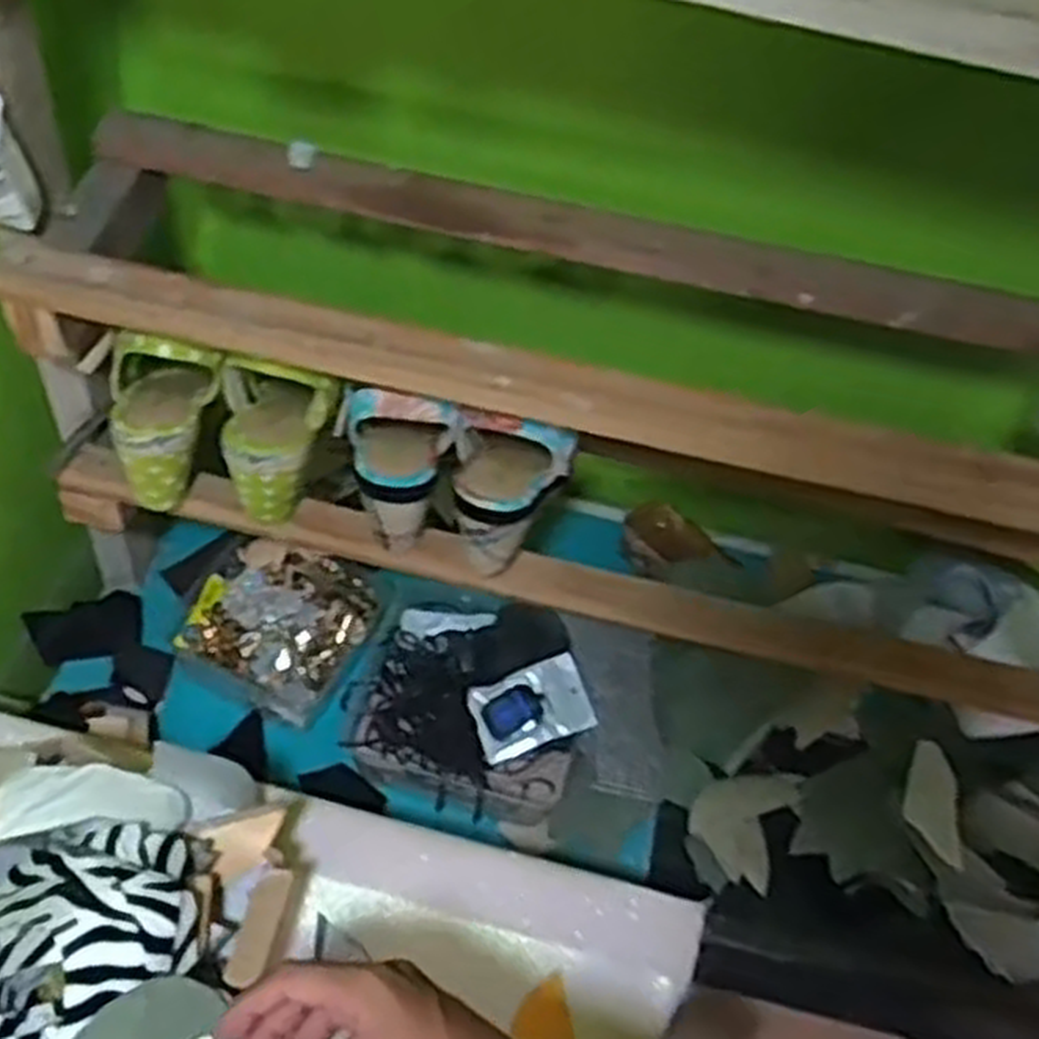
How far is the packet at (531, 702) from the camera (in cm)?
96.2
